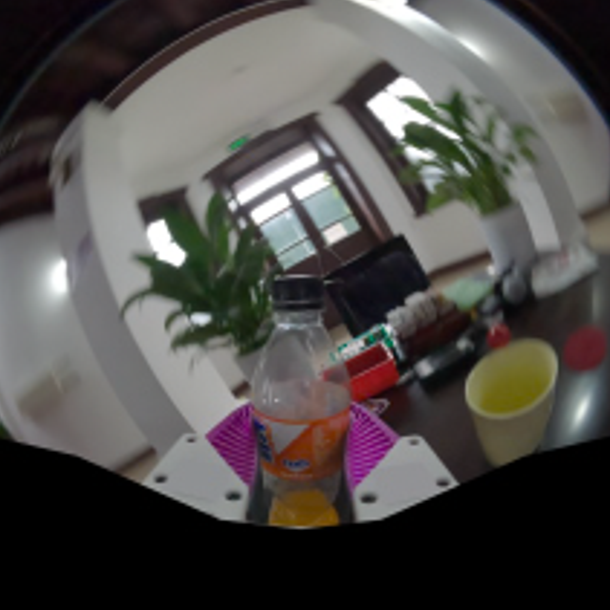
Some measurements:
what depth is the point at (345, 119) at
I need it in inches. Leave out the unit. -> 121.0
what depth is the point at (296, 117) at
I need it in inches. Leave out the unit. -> 123.4
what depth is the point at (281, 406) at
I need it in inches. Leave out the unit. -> 4.0
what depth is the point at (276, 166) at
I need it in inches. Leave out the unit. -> 137.4
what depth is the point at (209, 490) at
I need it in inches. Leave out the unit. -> 2.4
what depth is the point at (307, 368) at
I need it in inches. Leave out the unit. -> 4.2
